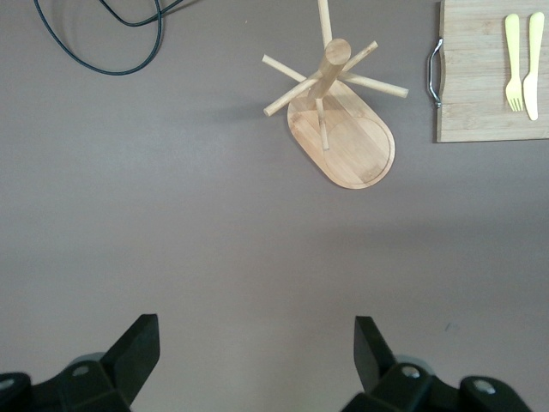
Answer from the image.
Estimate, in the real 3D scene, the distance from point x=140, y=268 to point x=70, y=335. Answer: Approx. 8.2 inches.
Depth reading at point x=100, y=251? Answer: Approx. 25.3 inches.
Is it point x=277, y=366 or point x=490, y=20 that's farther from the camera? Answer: Point x=277, y=366.
